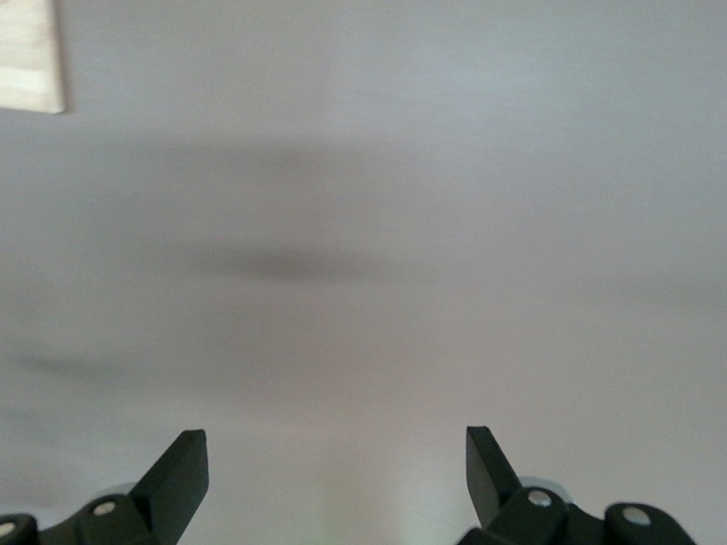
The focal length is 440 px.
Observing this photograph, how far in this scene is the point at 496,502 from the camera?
0.113m

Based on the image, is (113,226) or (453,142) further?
(113,226)

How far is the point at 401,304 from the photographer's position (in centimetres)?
47.7

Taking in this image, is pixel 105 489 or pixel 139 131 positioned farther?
pixel 105 489

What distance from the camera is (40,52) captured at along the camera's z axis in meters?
0.405

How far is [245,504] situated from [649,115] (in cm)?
64.8

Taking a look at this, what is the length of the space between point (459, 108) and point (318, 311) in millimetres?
252

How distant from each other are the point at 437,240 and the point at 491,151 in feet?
0.327

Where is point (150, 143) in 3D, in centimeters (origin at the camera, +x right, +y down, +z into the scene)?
(-21.3, -12.9, 43.1)

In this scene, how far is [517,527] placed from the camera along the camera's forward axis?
93 mm

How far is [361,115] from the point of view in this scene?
413 mm

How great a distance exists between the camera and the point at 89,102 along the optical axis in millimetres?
420

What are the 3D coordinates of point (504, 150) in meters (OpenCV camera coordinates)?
(0.132, -0.118, 0.418)

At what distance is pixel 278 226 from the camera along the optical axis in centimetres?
45.3

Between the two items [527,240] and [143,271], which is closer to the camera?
[527,240]

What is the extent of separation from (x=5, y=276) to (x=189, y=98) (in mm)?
299

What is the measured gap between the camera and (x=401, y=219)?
445 mm

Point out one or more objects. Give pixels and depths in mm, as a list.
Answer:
- bare table (376, 227): 449 mm
- light wooden cutting board (27, 55): 407 mm
